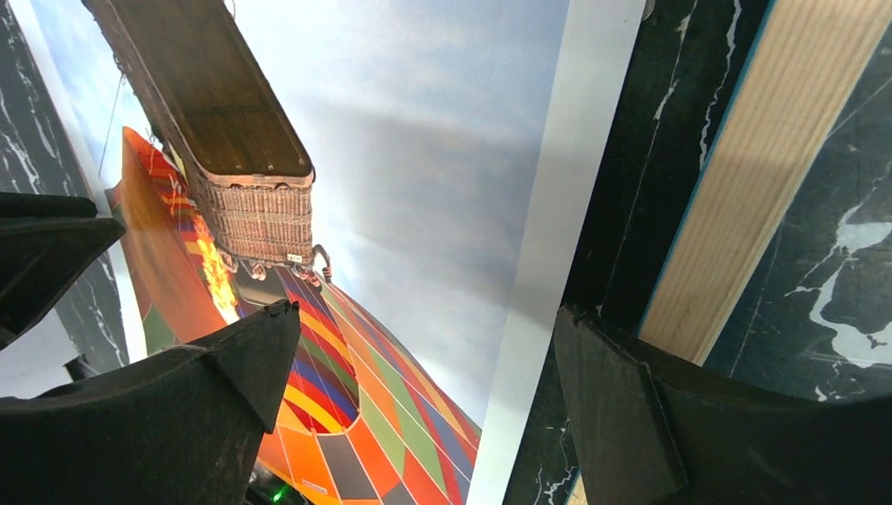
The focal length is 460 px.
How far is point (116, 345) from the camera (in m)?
0.41
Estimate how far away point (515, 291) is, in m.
0.16
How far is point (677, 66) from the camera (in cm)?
10.5
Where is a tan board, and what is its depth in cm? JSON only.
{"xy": [822, 34], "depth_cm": 9.1}
